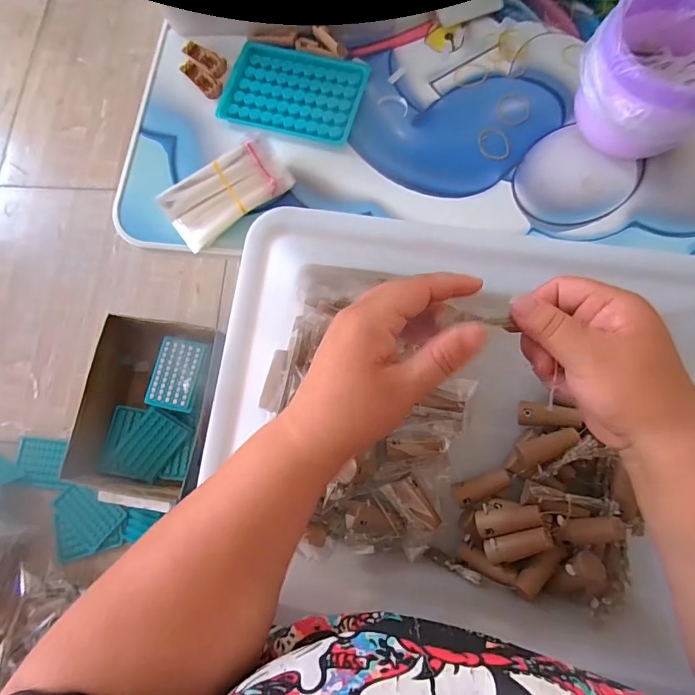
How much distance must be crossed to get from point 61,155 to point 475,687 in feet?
4.435

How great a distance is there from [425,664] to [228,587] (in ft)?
0.360

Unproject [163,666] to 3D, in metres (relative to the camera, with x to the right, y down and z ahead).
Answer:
(-0.096, 0.166, 0.219)

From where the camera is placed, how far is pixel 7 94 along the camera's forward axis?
117.4 cm

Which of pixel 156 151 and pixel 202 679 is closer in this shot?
pixel 202 679

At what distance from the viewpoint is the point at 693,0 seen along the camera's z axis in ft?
1.067

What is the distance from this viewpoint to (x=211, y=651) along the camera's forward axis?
0.752 feet

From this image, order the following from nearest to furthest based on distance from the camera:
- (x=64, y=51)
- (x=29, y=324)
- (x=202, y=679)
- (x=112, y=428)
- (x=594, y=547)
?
(x=202, y=679) < (x=594, y=547) < (x=112, y=428) < (x=29, y=324) < (x=64, y=51)

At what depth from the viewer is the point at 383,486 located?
36.8 centimetres

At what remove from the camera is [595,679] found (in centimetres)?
20.7

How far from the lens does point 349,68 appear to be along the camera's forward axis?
0.415m

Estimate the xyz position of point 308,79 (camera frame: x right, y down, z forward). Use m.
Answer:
(-0.039, -0.268, 0.419)

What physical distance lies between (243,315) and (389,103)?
26.4 cm

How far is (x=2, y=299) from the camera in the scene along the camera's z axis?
1.001 m

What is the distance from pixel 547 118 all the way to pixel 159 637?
0.498 metres

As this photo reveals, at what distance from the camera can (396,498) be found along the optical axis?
1.204 ft

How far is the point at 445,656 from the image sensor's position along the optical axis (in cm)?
21.4

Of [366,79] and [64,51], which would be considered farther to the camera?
[64,51]

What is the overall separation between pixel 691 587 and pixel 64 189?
136.0 centimetres

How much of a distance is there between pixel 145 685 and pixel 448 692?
0.153m

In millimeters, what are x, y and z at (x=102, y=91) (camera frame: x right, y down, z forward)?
(-673, -704, 1152)

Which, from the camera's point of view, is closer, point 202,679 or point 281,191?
point 202,679

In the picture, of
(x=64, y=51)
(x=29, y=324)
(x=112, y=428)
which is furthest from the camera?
(x=64, y=51)
